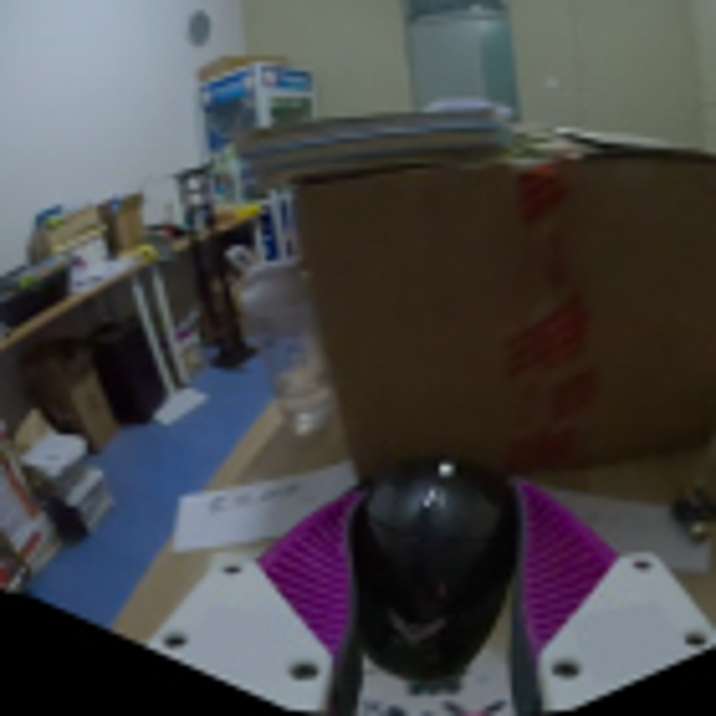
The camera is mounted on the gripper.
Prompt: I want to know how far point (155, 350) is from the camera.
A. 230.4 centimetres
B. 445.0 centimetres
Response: A. 230.4 centimetres

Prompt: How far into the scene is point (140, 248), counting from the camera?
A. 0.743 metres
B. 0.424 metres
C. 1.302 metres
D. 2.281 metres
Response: D. 2.281 metres

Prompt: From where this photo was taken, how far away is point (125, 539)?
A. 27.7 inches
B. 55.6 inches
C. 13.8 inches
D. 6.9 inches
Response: B. 55.6 inches

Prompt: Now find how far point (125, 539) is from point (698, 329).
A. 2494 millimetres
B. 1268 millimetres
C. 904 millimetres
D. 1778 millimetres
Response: D. 1778 millimetres

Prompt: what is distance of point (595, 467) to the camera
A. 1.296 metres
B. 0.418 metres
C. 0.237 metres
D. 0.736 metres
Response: B. 0.418 metres

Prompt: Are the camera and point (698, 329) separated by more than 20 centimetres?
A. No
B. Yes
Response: B. Yes

